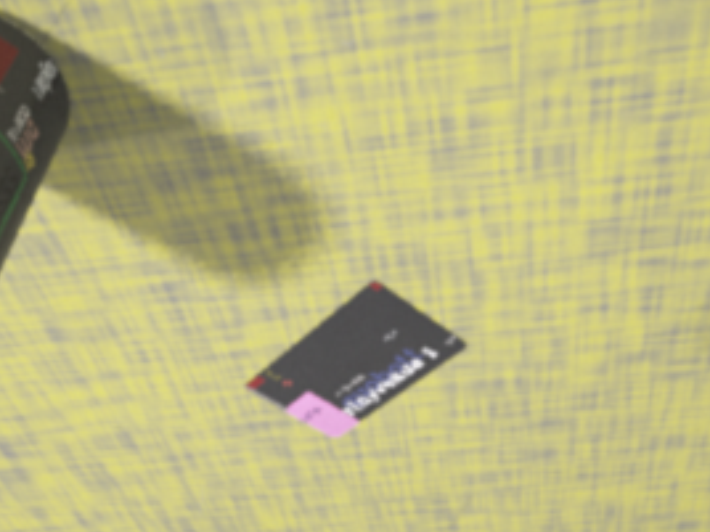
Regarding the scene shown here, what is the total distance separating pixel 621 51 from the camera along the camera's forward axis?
10.58 inches

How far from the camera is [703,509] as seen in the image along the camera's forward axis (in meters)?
0.431

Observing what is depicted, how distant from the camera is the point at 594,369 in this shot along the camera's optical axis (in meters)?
0.362

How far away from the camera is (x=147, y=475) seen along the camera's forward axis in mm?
419

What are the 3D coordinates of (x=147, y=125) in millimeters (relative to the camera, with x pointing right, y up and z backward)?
(-68, 45, -291)

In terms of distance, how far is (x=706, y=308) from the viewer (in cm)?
33.8

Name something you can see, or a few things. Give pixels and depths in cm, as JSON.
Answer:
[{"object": "card", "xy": [356, 361], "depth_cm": 36.1}]

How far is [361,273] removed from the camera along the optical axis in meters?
0.330

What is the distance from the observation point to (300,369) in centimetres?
36.5

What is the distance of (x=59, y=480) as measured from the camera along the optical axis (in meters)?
0.423
